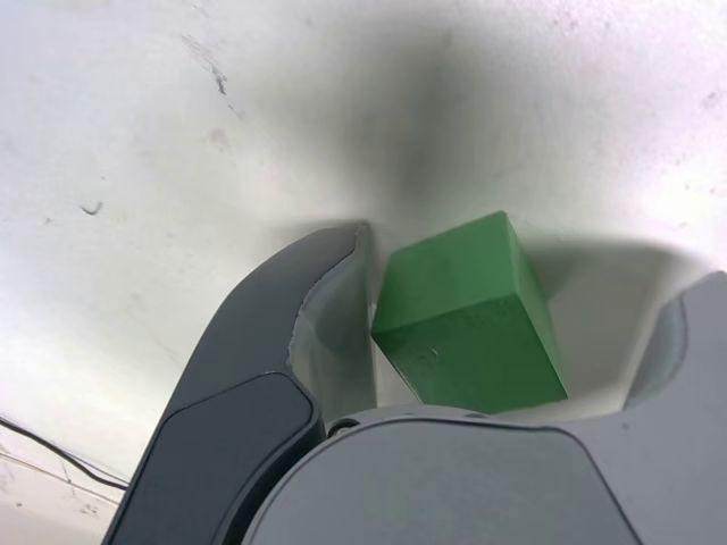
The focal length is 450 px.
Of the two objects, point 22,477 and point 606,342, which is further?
point 22,477

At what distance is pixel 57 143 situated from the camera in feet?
0.488

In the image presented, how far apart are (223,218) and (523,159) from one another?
9.9 cm

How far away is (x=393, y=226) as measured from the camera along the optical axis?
0.142 metres

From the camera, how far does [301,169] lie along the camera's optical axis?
0.137 m

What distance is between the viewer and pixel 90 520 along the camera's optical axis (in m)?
0.358

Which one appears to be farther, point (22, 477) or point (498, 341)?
point (22, 477)

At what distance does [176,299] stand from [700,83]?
18.4 centimetres

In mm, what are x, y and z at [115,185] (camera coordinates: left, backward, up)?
(86, -155, 31)

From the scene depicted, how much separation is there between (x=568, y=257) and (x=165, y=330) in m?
0.165

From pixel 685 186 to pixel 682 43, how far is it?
37 mm

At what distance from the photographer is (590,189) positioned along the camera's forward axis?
0.124 metres

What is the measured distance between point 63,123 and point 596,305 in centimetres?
18.6

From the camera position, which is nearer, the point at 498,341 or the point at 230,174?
the point at 498,341

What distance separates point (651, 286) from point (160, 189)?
16.4cm

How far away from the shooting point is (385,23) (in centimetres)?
10.9

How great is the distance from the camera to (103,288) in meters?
0.188

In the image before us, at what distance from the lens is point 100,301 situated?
0.193 m

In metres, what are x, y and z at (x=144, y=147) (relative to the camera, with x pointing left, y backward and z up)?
(0.070, -0.143, 0.041)

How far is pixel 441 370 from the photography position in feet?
0.393

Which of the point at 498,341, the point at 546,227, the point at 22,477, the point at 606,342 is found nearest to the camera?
the point at 498,341

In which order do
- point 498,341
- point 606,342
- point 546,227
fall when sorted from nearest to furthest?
1. point 498,341
2. point 546,227
3. point 606,342

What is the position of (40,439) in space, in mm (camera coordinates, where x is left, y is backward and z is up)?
(208, -285, -108)
